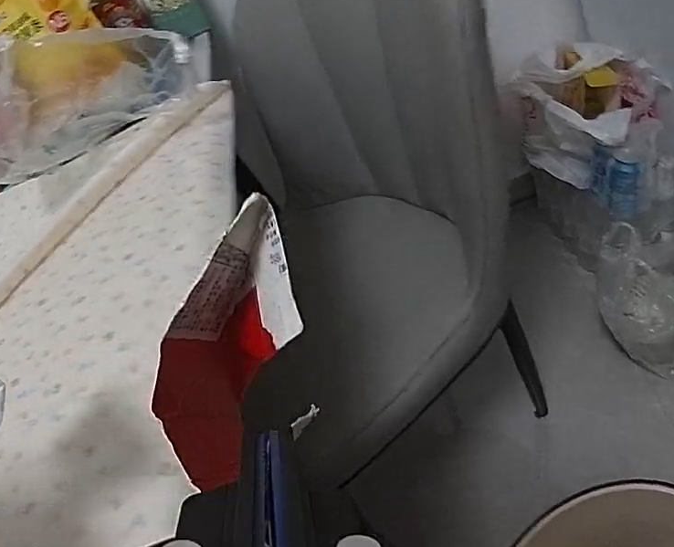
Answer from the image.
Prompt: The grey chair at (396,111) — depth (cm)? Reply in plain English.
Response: The photo places the grey chair at (396,111) at a depth of 73.6 cm.

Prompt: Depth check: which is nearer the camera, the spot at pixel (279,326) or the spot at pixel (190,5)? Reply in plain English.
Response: Between the spot at pixel (279,326) and the spot at pixel (190,5), the one that comes first in depth is the spot at pixel (279,326).

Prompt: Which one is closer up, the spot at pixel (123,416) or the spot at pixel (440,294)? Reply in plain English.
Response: Between the spot at pixel (123,416) and the spot at pixel (440,294), the one closer to the camera is the spot at pixel (123,416).

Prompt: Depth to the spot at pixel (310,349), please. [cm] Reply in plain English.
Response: Along the camera's viewing axis, the spot at pixel (310,349) is 69.0 cm out.

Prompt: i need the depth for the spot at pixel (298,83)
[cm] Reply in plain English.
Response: The distance from the camera to the spot at pixel (298,83) is 80.8 cm.

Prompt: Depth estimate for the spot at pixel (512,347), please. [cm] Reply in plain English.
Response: The distance from the camera to the spot at pixel (512,347) is 83.5 cm.

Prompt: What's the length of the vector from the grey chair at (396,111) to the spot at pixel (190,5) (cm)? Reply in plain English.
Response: The grey chair at (396,111) and the spot at pixel (190,5) sit about 45.6 cm from each other.

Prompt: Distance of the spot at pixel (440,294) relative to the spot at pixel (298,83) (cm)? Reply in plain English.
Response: The estimated distance from the spot at pixel (440,294) to the spot at pixel (298,83) is 38.3 cm.

